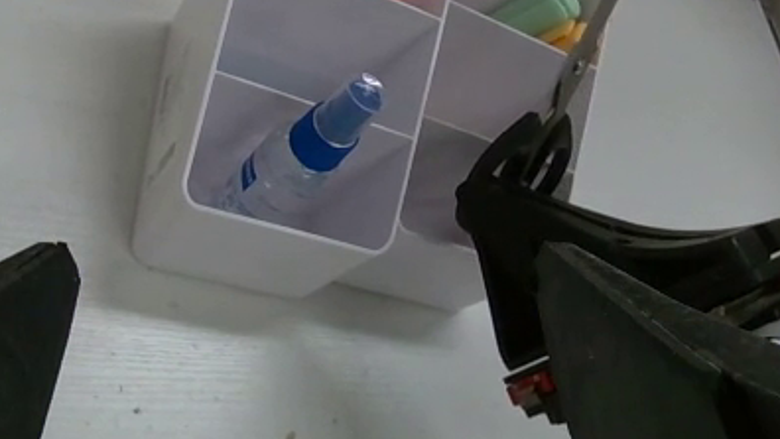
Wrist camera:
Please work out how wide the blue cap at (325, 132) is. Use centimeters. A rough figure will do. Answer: 2 cm
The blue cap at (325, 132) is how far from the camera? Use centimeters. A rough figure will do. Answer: 28 cm
